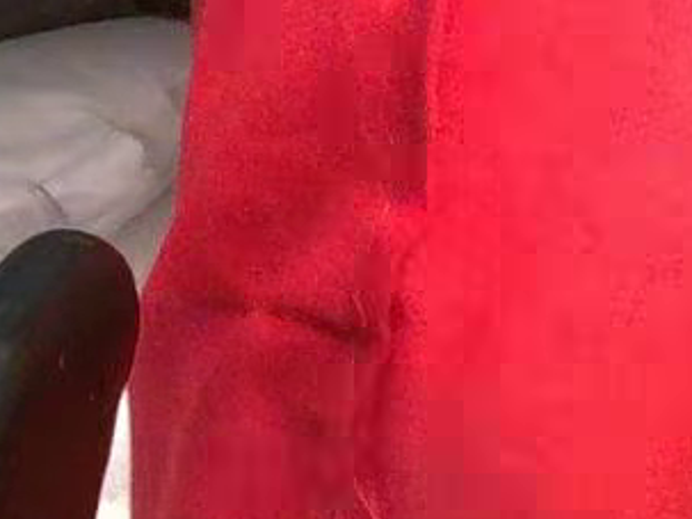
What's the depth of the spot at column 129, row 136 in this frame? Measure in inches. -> around 23.5 inches
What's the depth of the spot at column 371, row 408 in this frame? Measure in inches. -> around 3.2 inches
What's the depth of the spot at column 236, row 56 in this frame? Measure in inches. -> around 3.6 inches
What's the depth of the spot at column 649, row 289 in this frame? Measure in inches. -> around 3.1 inches
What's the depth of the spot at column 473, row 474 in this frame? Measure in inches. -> around 3.1 inches
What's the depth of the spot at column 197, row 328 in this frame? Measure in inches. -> around 4.1 inches
